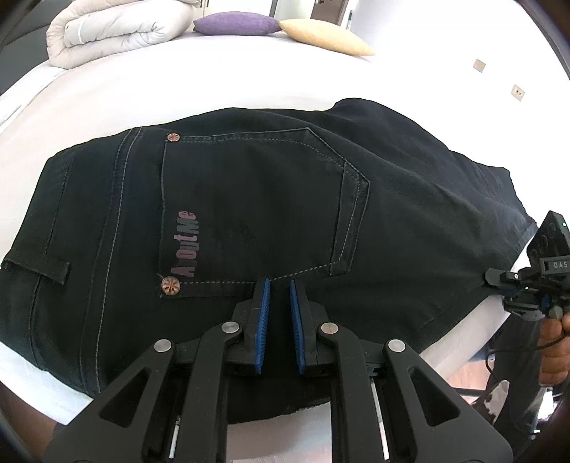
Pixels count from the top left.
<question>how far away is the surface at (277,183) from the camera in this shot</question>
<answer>~14.7 cm</answer>
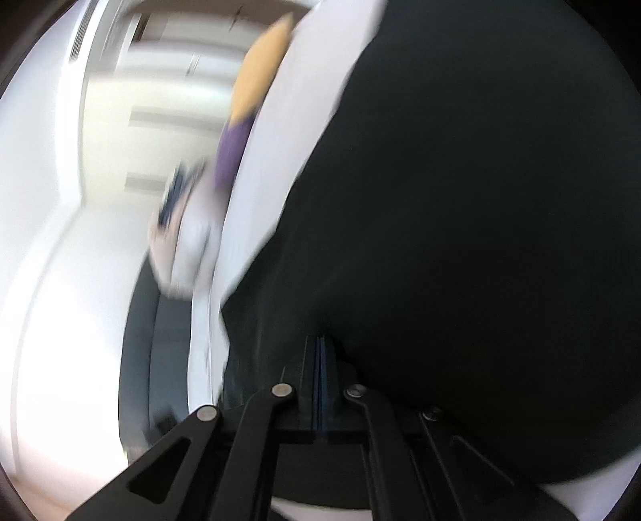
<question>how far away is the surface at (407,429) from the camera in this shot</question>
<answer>~6.5 cm</answer>
